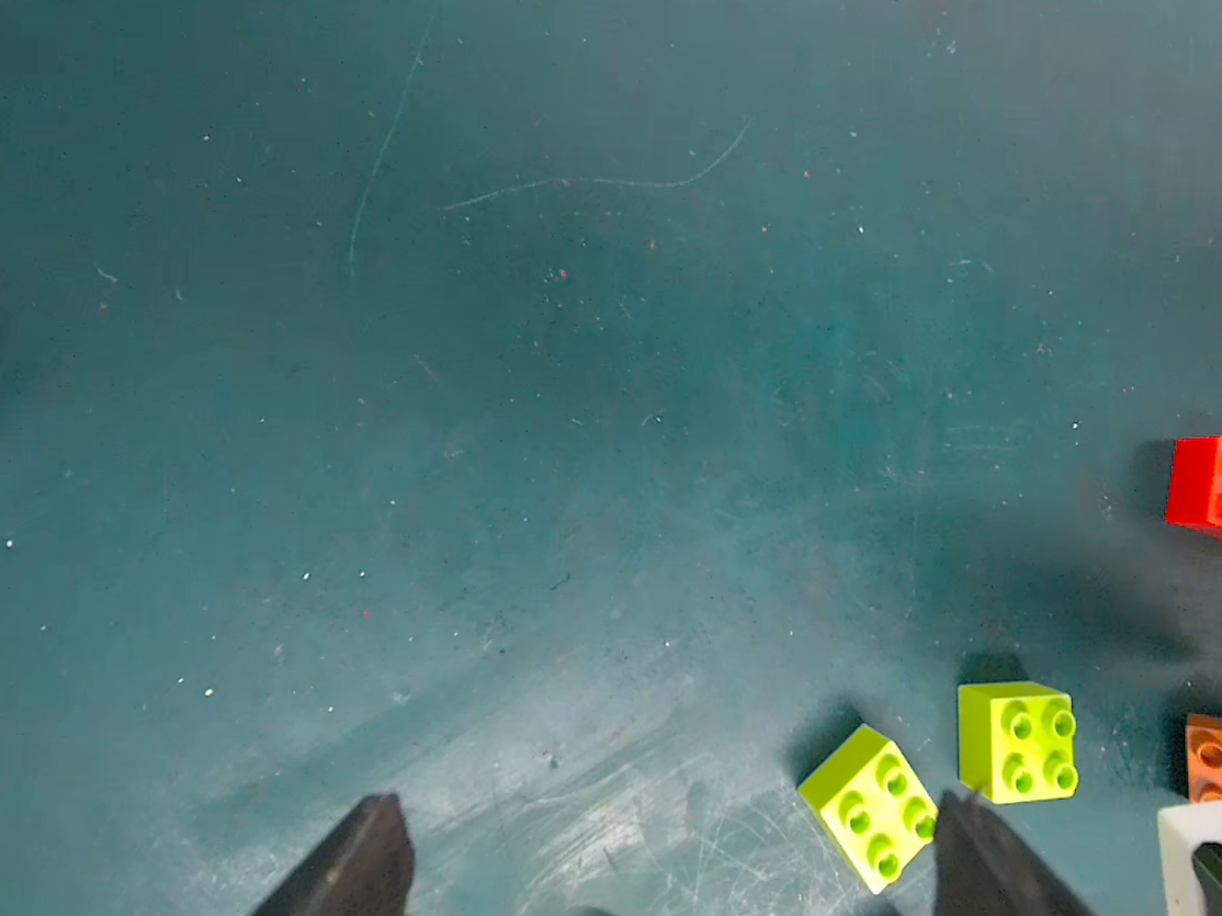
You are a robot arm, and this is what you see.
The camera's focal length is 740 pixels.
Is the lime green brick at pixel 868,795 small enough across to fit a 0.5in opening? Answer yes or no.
No.

